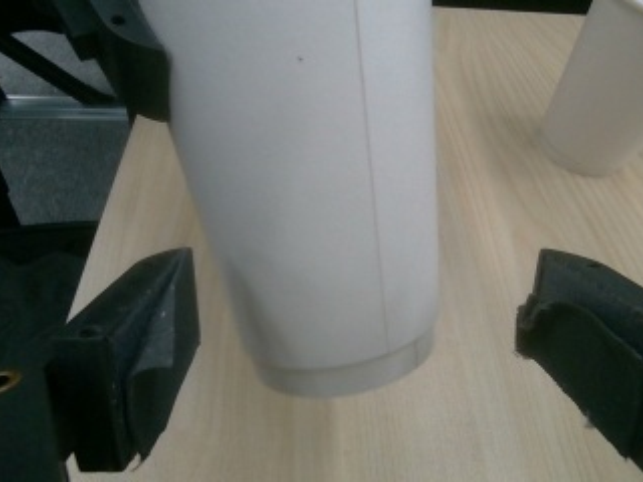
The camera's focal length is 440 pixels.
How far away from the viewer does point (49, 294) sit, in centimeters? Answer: 31.7 cm
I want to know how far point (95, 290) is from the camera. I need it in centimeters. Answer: 21.8 cm
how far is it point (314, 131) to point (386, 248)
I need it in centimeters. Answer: 3.3 cm
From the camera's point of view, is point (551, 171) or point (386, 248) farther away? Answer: Point (551, 171)
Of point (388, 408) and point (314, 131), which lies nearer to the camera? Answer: Point (314, 131)
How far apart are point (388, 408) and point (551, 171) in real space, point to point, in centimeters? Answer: 20.1 cm
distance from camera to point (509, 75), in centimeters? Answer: 35.8 cm
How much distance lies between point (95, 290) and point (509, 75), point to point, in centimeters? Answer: 34.3 cm
